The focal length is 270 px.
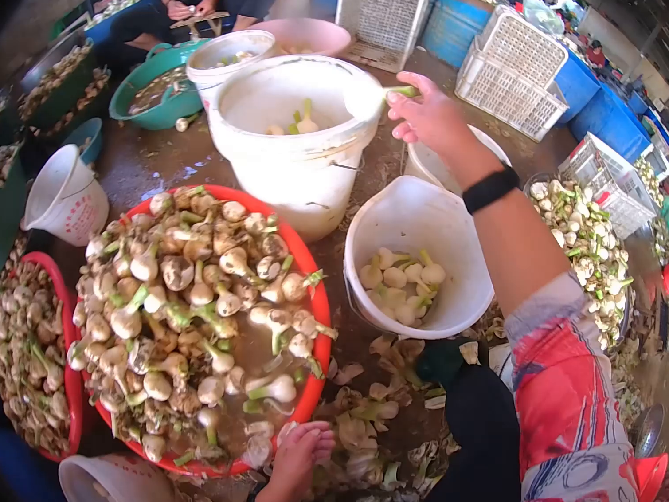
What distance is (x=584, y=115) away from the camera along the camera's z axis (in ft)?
3.476

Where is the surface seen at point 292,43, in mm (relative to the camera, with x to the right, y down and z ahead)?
(-226, -1004, 1039)

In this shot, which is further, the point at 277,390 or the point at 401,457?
the point at 401,457

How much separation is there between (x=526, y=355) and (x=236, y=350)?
424mm

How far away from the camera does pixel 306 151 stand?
379 mm

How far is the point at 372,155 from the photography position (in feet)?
2.790

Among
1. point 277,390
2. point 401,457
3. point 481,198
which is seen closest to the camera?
point 481,198

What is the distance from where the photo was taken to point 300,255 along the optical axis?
49.7cm

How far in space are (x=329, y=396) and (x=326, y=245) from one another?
0.382 meters

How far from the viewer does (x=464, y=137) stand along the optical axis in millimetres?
229

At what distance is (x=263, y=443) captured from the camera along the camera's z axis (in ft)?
1.157

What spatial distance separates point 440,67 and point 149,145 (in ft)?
5.072

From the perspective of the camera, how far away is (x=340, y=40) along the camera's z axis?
93.2 cm

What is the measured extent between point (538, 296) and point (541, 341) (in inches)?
1.63

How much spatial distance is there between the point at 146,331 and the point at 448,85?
5.137 ft

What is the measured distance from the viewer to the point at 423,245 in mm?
640

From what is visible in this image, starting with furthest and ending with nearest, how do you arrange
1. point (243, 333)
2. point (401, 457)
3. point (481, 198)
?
point (401, 457) > point (243, 333) > point (481, 198)

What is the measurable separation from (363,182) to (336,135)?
1.478ft

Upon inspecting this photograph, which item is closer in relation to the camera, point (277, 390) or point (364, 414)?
point (277, 390)

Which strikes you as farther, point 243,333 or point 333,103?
point 333,103

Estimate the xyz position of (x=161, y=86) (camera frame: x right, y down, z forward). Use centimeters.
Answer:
(-79.7, -73.0, 87.8)

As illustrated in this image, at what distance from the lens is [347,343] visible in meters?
0.637

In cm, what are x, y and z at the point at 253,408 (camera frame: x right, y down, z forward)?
(-13.8, 25.9, 38.4)
